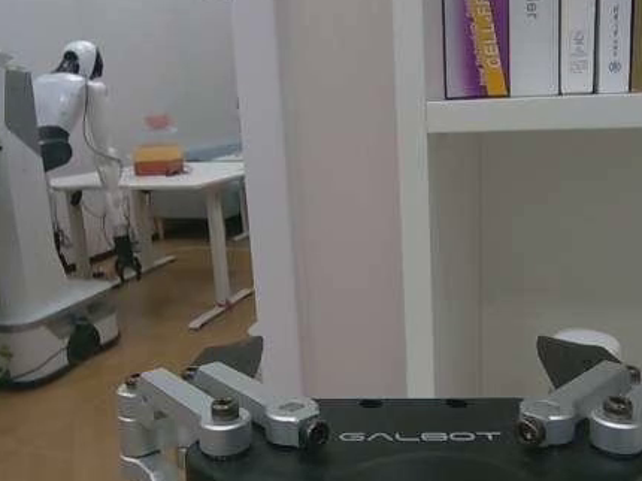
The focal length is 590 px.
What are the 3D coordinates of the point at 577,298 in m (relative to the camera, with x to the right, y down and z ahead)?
(0.251, 0.057, 0.558)

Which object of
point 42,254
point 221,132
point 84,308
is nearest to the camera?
point 42,254

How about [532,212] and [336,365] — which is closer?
[532,212]

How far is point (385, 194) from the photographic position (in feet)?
2.00

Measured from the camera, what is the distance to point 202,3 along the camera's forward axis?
198.93 inches

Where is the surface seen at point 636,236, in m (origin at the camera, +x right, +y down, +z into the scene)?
(0.294, -0.003, 0.523)

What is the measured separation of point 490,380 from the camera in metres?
0.61

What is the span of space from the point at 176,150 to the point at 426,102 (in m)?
2.99

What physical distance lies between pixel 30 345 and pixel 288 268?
2072 millimetres

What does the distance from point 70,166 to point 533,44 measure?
350.0cm

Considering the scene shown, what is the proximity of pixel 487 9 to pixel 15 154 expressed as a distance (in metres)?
2.34

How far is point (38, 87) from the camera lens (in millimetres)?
2599

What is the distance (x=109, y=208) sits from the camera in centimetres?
278.3

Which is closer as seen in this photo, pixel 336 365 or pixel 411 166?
pixel 411 166

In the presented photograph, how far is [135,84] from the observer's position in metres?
4.33

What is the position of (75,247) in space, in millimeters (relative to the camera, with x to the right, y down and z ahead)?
(-1316, 33, 3272)

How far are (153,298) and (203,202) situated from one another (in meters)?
1.41

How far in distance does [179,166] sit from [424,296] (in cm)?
296.9

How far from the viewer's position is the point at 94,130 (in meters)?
2.65

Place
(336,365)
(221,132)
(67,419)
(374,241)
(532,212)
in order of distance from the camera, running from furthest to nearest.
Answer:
(221,132) → (67,419) → (336,365) → (374,241) → (532,212)

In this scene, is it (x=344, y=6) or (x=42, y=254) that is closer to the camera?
(x=344, y=6)

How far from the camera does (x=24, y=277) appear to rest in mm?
2367

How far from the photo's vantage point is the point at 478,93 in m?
0.38
